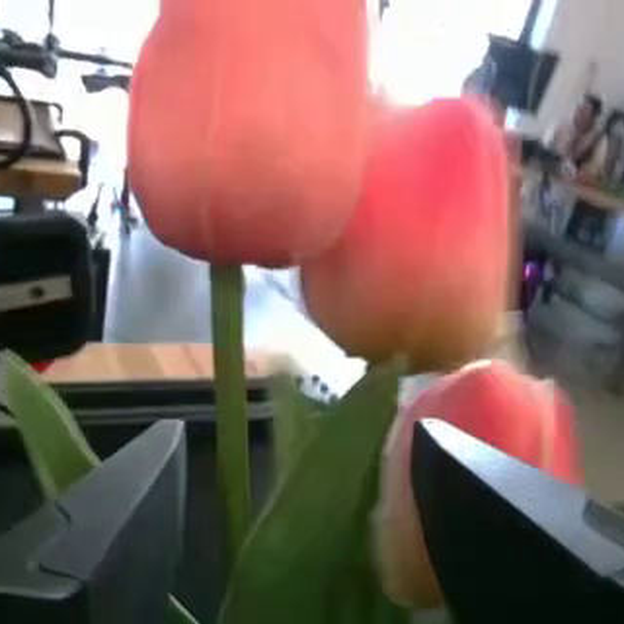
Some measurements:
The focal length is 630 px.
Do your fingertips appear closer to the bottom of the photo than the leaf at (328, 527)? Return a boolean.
False.

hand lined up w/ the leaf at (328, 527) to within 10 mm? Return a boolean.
False

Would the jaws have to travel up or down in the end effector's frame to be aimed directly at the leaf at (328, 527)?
Move down.

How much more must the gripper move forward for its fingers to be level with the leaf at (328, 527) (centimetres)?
Still 1.5 cm.

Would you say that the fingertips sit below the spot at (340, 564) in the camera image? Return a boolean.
False.

